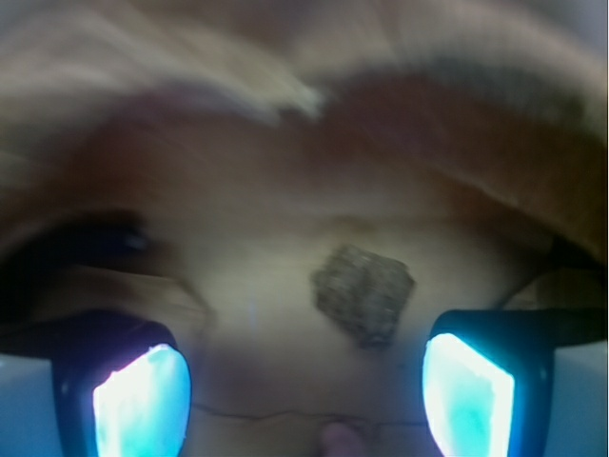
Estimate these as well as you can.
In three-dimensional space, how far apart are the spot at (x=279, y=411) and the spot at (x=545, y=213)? 11.2 centimeters
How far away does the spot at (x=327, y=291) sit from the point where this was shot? 11.3 centimeters
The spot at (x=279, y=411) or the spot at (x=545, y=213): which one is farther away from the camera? the spot at (x=279, y=411)
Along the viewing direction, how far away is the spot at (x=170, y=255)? 12.9 centimeters
